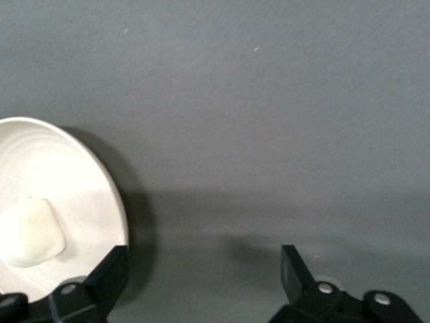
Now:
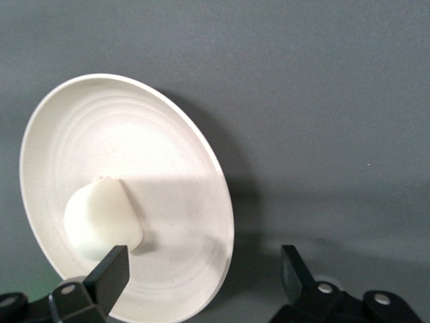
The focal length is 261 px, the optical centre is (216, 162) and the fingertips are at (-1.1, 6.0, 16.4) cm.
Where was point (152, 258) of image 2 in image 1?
[74, 264]
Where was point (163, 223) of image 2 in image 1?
[82, 233]
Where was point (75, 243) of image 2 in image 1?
[5, 254]
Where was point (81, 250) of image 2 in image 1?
[11, 260]
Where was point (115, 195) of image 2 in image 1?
[41, 212]
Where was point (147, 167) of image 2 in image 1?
[67, 188]
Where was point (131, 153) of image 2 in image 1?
[55, 177]
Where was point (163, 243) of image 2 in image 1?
[82, 250]
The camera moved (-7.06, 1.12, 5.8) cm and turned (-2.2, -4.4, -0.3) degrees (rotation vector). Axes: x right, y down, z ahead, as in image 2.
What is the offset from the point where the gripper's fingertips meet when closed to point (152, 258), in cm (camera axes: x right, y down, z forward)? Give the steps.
Same point in image 1: (74, 264)
Lens distortion: small
Without the rotation = (74, 264) rotated by (2.2, 4.4, 0.3) degrees = (100, 248)
Disparity in x = 100 − 152 = -52 px
Pixels from centre = 100 − 216 = -116 px
Depth = (focal length × move right − pixels from centre × move ahead) / disparity = (261 × (-7.06) − (-116) × 5.8) / (-52) = (-1842.66 − (-672.8)) / (-52) = -1169.86 / (-52) = 22.5 cm
Right of the camera = (x − centre x) × depth / focal length = (152 − 216) × 22.5 / 261 = -5.5 cm
Down from the camera = (y − centre y) × depth / focal length = (258 − 162) × 22.5 / 261 = 8.3 cm
From the fingertips = (right, down, depth) − fingertips = (-5.5, 8.3, 22.5) − (-1.1, 6.0, 16.4) = (-4.4, 2.3, 6.1) cm
Would closing now pinch that exact spot? no
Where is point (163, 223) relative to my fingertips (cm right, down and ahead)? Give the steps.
Same point in image 1: (82, 233)
Lens distortion: small
Without the rotation = (82, 233) rotated by (2.2, 4.4, 0.3) degrees = (107, 219)
Disparity in x = 107 − 163 = -56 px
Pixels from centre = 107 − 216 = -109 px
Depth = (focal length × move right − pixels from centre × move ahead) / disparity = (261 × (-7.06) − (-109) × 5.8) / (-56) = (-1842.66 − (-632.2)) / (-56) = -1210.46 / (-56) = 21.6 cm
Right of the camera = (x − centre x) × depth / focal length = (163 − 216) × 21.6 / 261 = -4.4 cm
Down from the camera = (y − centre y) × depth / focal length = (223 − 162) × 21.6 / 261 = 5.0 cm
From the fingertips = (right, down, depth) − fingertips = (-4.4, 5.0, 21.6) − (-1.1, 6.0, 16.4) = (-3.3, -1.0, 5.2) cm
Would closing now pinch that exact spot? no
